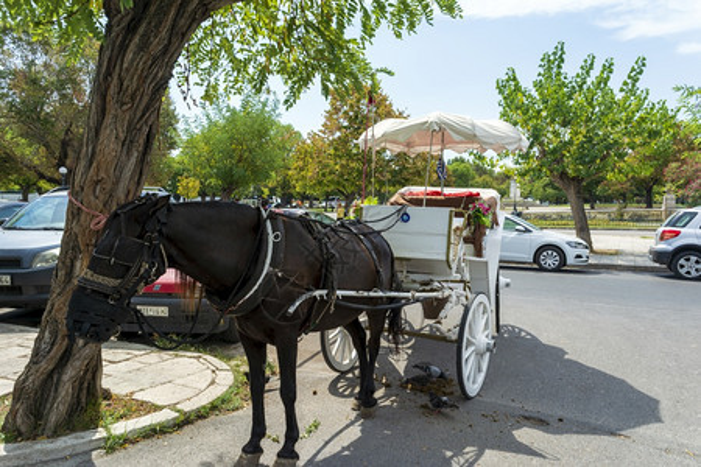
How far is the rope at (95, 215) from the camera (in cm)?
321.2
